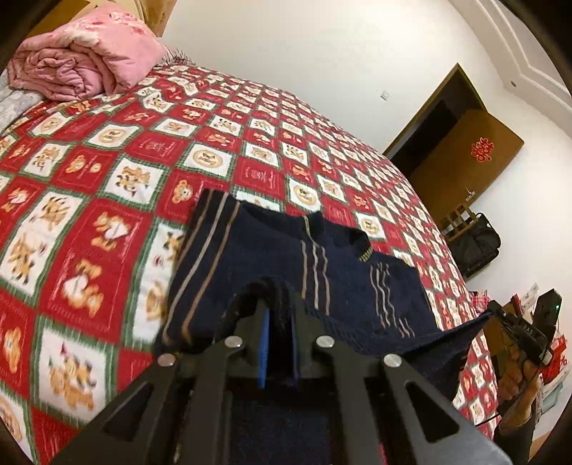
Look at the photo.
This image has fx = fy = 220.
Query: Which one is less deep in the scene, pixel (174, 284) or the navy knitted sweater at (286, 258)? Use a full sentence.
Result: Between pixel (174, 284) and the navy knitted sweater at (286, 258), the lens is nearest to pixel (174, 284).
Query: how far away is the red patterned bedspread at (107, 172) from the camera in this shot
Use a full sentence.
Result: In this image, the depth of the red patterned bedspread at (107, 172) is roughly 22.7 cm.
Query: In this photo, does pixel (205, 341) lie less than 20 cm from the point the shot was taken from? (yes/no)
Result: Yes.
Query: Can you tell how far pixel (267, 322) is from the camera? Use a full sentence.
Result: The estimated depth of pixel (267, 322) from the camera is 9.3 cm.
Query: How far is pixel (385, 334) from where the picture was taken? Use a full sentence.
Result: The camera is separated from pixel (385, 334) by 28.6 cm.
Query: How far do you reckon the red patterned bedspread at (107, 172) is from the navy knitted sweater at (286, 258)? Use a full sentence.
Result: Taking depth into account, the red patterned bedspread at (107, 172) and the navy knitted sweater at (286, 258) are 28.2 cm apart.
